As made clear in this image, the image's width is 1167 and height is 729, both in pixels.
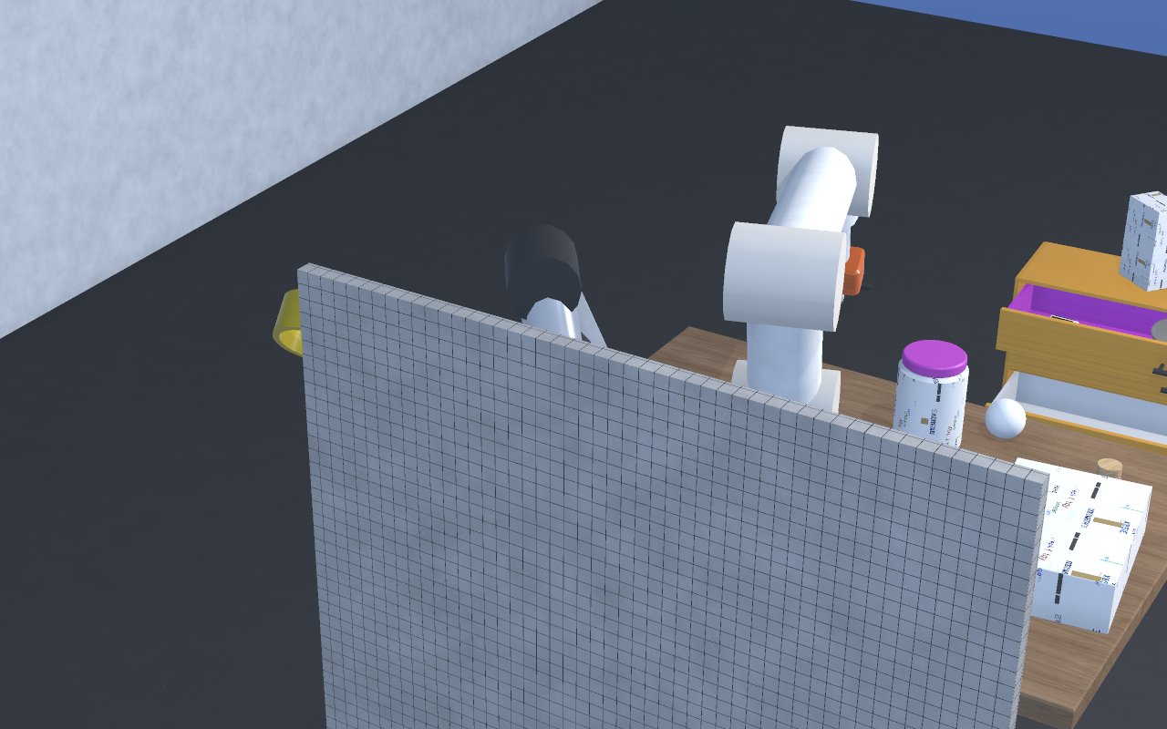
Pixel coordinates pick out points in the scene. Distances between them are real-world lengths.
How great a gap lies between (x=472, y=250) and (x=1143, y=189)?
193.9 cm

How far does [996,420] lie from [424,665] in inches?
33.23

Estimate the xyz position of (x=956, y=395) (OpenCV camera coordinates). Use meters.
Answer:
(0.472, 0.039, 2.465)

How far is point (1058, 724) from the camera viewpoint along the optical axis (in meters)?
2.05

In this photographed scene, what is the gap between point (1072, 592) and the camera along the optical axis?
7.067 ft

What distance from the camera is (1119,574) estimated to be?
2.15 m

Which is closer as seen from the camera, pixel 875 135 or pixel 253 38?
pixel 875 135

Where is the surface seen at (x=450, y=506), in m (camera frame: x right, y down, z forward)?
(-0.138, 0.147, 2.025)

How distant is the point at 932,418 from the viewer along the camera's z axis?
2.47 meters

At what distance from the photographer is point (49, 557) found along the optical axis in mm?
3802

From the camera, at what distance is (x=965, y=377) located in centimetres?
246.4

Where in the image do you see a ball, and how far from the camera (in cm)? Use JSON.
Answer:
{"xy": [1005, 418], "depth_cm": 251.6}

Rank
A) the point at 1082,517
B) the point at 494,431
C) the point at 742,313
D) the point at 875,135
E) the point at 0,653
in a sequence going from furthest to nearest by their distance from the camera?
the point at 0,653
the point at 875,135
the point at 1082,517
the point at 742,313
the point at 494,431

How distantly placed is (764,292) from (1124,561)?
52.1cm

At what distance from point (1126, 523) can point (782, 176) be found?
0.62 meters

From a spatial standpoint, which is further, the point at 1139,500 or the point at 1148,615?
the point at 1148,615

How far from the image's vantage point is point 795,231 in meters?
2.08

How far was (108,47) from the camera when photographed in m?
4.75
